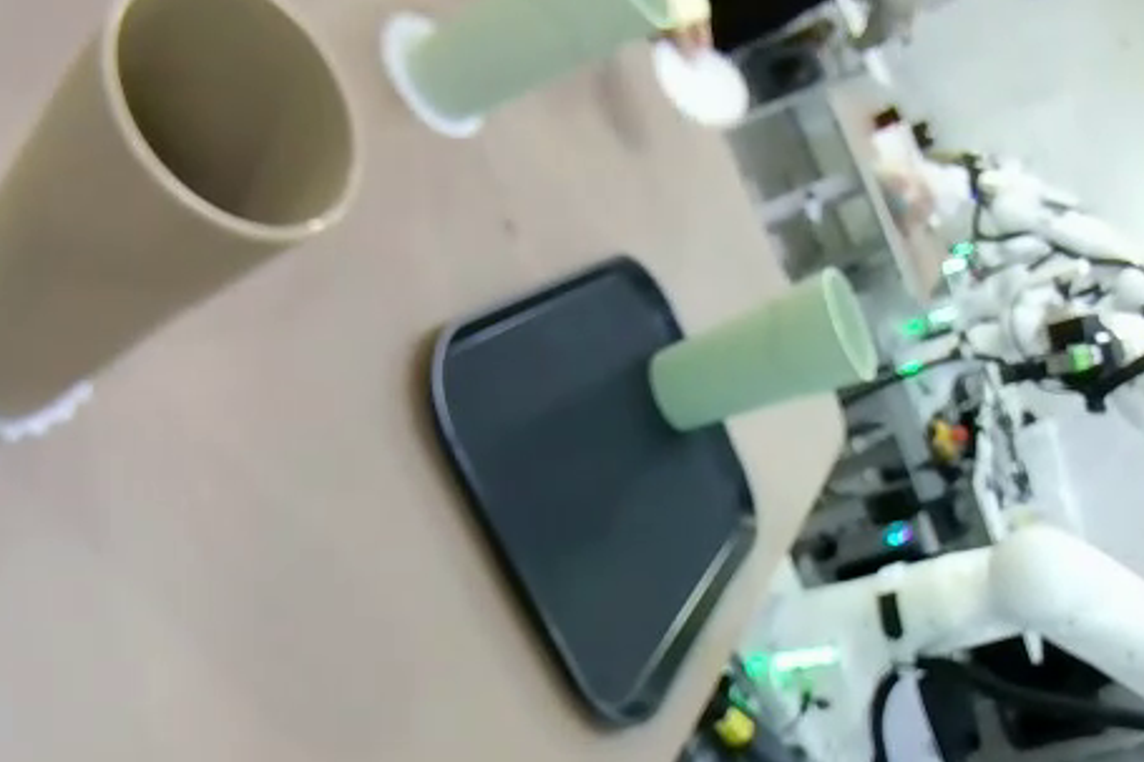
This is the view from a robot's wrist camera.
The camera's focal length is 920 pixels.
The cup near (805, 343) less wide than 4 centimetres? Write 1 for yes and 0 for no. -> 0
